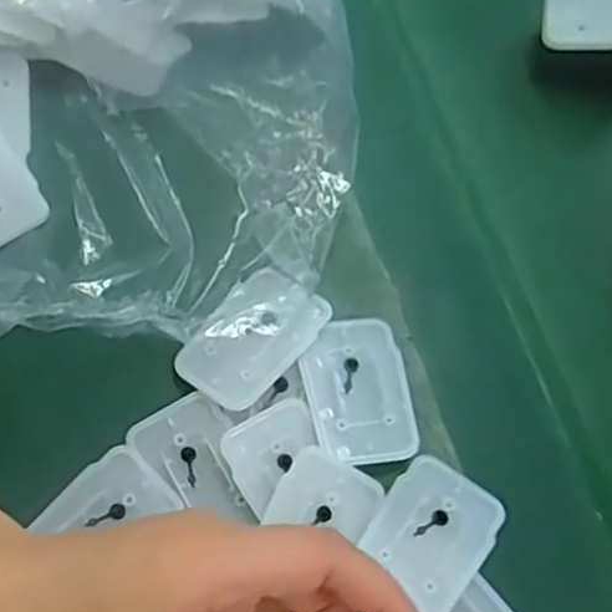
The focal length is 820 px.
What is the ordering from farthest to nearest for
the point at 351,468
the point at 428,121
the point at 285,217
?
1. the point at 428,121
2. the point at 285,217
3. the point at 351,468

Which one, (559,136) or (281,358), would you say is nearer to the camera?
(281,358)

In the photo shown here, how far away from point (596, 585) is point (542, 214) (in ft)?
0.596

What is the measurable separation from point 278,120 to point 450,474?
193 mm

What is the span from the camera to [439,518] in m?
0.344

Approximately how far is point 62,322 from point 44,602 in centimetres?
14.5

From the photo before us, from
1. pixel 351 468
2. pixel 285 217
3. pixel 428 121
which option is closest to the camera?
pixel 351 468

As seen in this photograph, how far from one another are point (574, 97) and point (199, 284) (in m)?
0.231

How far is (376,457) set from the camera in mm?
347

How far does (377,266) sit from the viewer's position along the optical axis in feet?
1.293

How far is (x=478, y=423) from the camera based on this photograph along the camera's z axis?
1.222 ft

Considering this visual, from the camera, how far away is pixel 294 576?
0.718 feet

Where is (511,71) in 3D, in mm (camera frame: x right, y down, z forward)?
(108, -124, 464)

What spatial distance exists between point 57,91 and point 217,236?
4.58 inches

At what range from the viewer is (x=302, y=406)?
35.6 cm

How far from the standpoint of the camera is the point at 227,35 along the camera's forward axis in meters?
0.424

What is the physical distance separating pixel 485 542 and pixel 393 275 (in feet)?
0.419

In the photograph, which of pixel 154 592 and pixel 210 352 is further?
pixel 210 352

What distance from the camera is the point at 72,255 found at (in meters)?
0.374

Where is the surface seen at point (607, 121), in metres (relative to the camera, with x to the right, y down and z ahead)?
(0.155, -0.095, 0.457)

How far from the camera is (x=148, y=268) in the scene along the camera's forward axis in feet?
1.210

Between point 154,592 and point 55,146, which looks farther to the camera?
point 55,146

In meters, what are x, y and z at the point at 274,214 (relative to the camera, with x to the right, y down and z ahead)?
(-0.015, -0.041, 0.382)
